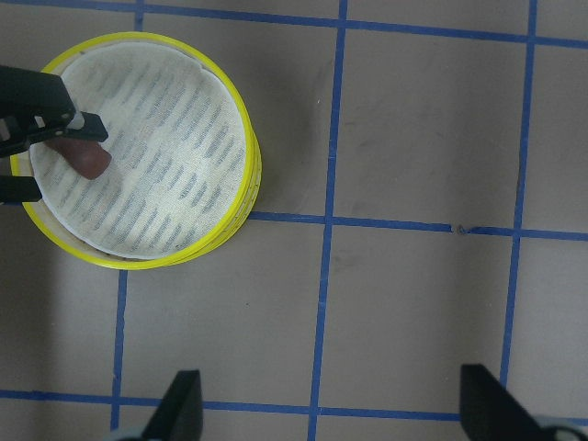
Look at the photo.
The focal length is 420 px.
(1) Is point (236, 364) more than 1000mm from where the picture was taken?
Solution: no
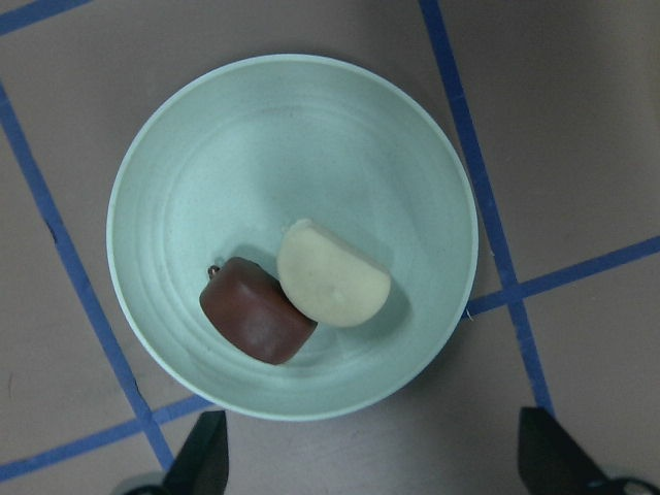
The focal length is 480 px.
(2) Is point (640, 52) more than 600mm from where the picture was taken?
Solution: no
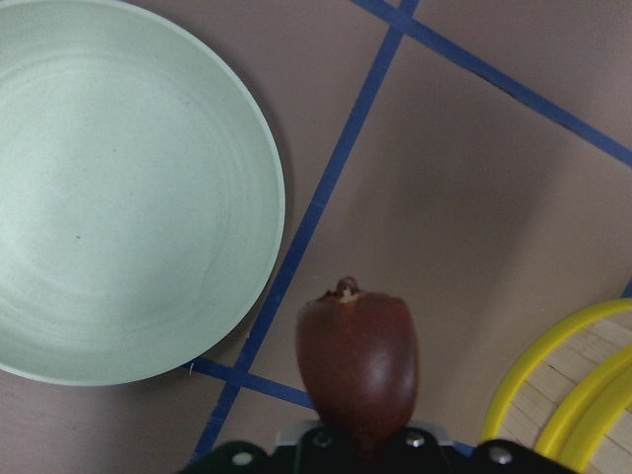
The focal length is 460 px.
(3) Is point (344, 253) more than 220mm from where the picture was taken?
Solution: yes
